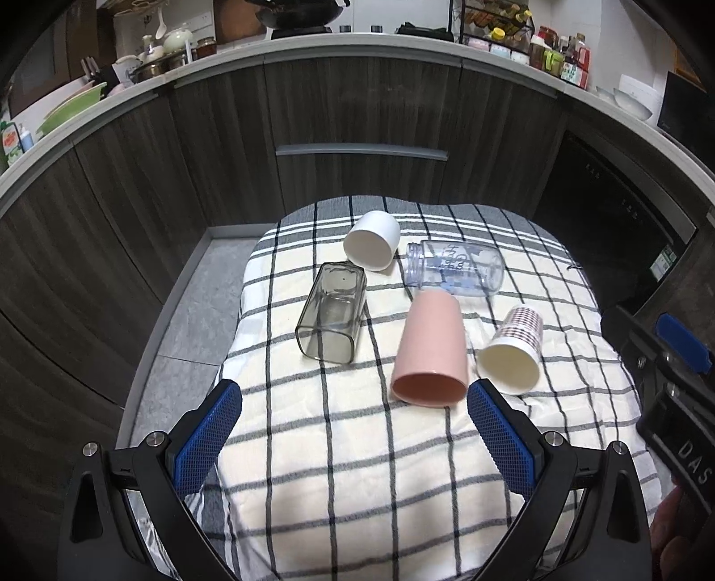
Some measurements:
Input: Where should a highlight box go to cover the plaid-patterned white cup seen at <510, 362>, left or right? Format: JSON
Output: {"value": "right"}
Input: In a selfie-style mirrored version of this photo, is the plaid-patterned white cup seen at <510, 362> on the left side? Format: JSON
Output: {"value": "yes"}
